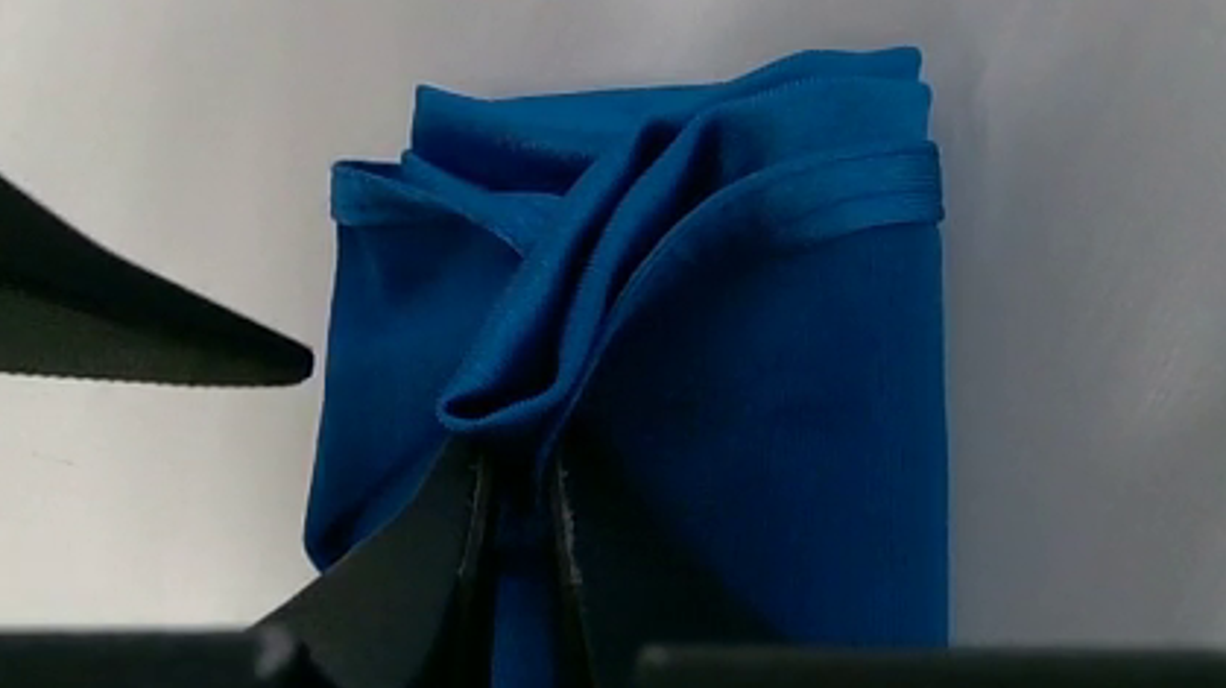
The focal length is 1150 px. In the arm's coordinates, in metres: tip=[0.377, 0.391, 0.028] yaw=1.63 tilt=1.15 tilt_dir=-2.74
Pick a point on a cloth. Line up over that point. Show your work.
Cloth: at (771, 396)
Where the gripper would land: (574, 447)
Offset right in the image ≈ 0.039 m
Offset up in the image ≈ 0.004 m
Image right, in the arm's axes = (cos(yaw), sin(yaw)) = (cos(1.63), sin(1.63)) = (-0.059, 0.998)
Image up, in the arm's axes = (-sin(yaw), cos(yaw)) = (-0.998, -0.059)
Move = offset right × image right + offset up × image up = 0.039 × (-0.059, 0.998) + 0.004 × (-0.998, -0.059) = (-0.006, 0.039) m
Goal = tip + move = (0.377, 0.391) + (-0.006, 0.039) = (0.371, 0.430) m
Distance to move = √((-0.006)² + 0.039²) = 0.039 m
Lined up before the move (within 0.02 m)? 0.039 ≥ 0.02, so no
